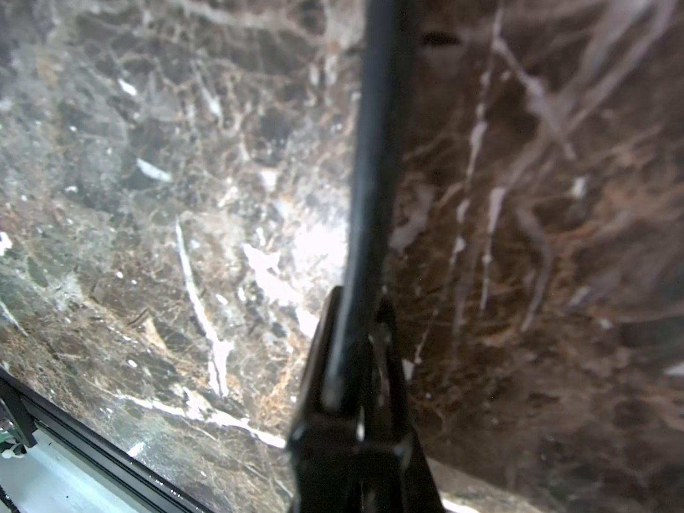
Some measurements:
I'd like the distance from the camera to the tabletop at 646,213.
4.9 centimeters
I'd like the distance from the camera to pixel 421,240.
6.8 centimeters
I'd like the distance from the camera to pixel 182,98.
8.3 centimeters
I'd like the distance from the camera to pixel 11,60.
10.8 centimeters
I'd like the distance from the camera to pixel 176,143.
9.0 centimeters
